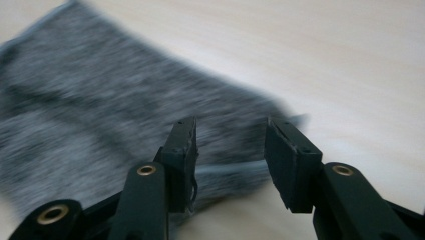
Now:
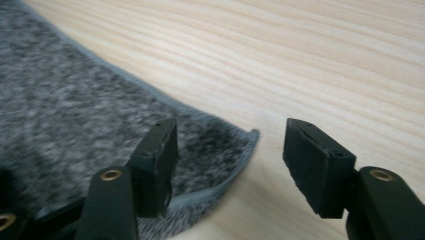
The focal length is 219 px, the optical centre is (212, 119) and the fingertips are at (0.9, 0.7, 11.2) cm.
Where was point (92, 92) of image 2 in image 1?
[162, 82]
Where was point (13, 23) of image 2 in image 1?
[82, 25]
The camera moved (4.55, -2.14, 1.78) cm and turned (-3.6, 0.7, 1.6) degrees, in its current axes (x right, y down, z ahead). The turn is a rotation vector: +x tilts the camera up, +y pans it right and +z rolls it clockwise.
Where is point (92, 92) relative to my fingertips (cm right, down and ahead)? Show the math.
In image 1: (162, 82)
Lens distortion: small
Without the rotation = (162, 82) rotated by (3.6, -0.7, -1.6) degrees = (157, 69)
Shift in x = 157 - 92 = 65 px
Pixels from centre = 157 - 212 = -55 px
Depth = (focal length * move right - pixels from centre * move ahead) / shift = (219 * 4.55 - (-55) * 1.78) / 65 = (996.45 - (-97.9)) / 65 = 1094.35 / 65 = 16.8 cm
Right of the camera = (x - centre x) * depth / focal length = (92 - 212) * 16.8 / 219 = -9.2 cm
Down from the camera = (y - centre y) * depth / focal length = (92 - 119) * 16.8 / 219 = -2.1 cm
From the fingertips = (right, down, depth) - fingertips = (-9.2, -2.1, 16.8) - (0.9, 0.7, 11.2) = (-10.1, -2.8, 5.6) cm
Is that point where the fingertips would close? no
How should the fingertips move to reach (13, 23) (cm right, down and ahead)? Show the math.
In image 1: (82, 25)
Lens distortion: small
Without the rotation = (82, 25) rotated by (3.6, -0.7, -1.6) degrees = (72, 11)
Shift in x = 72 - 13 = 59 px
Pixels from centre = 72 - 212 = -140 px
Depth = (focal length * move right - pixels from centre * move ahead) / shift = (219 * 4.55 - (-140) * 1.78) / 59 = (996.45 - (-249.2)) / 59 = 1245.65 / 59 = 21.1 cm
Right of the camera ≈ -19.3 cm
Down from the camera ≈ -9.3 cm
From the fingertips = (right, down, depth) - fingertips = (-19.3, -9.3, 21.1) - (0.9, 0.7, 11.2) = (-20.2, -10.0, 9.9) cm
Is that point where the fingertips would close? no
